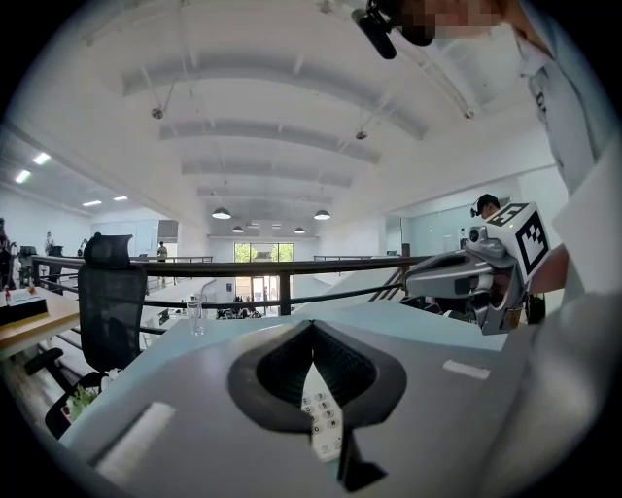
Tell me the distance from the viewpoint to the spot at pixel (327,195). 516.9 centimeters.
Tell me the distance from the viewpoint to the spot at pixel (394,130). 225.2 centimeters.
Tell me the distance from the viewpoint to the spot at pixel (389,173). 316.7 centimeters.
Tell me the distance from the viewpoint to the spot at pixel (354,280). 248.1 centimeters.
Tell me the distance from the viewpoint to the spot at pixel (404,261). 108.7 centimeters.
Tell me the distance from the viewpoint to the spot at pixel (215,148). 272.5 centimeters.
